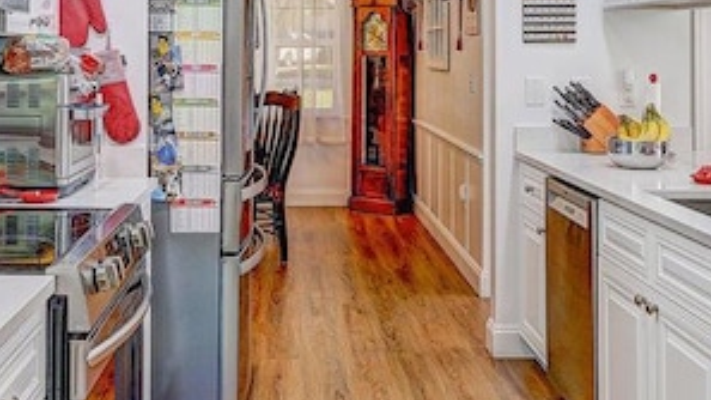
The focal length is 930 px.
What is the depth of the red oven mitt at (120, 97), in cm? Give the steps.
Edge pixels: (108, 49), (125, 146)
Real span ≈ 31.6 cm
Apparent span = sqrt((125 - 108)^2 + (146 - 49)^2) = 98 px
Distance = focal length * real span / apparent span = 930 * 31.6 / 98 = 299.9 cm
